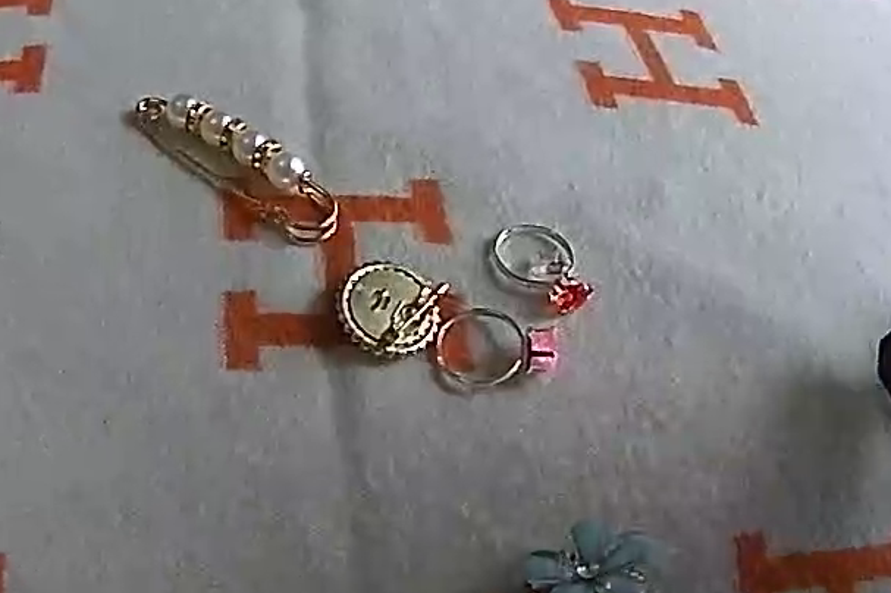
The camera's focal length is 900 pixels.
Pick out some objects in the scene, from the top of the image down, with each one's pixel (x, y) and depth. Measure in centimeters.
1. pearl hair pin: [256, 168], 17.2 cm
2. ring: [557, 262], 17.9 cm

